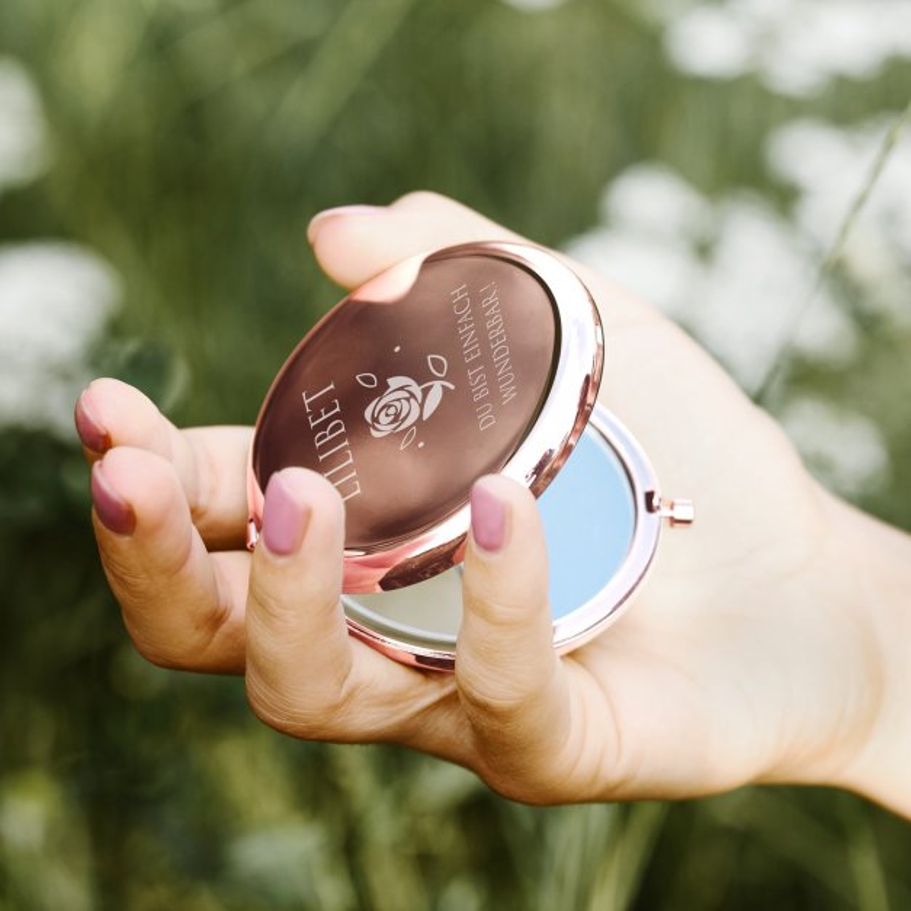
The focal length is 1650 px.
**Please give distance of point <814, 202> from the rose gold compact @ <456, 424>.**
15.2 cm

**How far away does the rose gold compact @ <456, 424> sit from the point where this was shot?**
27.7 cm

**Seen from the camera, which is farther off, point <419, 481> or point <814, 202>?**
Point <814, 202>

